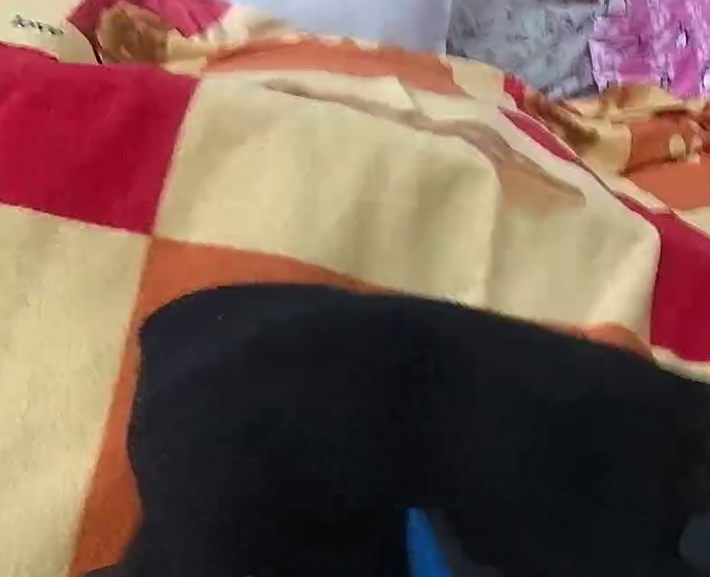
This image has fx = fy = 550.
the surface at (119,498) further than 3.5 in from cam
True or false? true
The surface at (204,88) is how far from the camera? around 8.2 in
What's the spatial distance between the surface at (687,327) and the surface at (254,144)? around 9.4 in
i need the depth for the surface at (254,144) around 8.1 in
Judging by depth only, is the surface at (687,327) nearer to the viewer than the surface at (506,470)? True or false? false
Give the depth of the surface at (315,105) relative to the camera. around 8.8 in
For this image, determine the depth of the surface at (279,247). around 7.6 in
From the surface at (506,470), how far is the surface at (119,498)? around 4.0 in
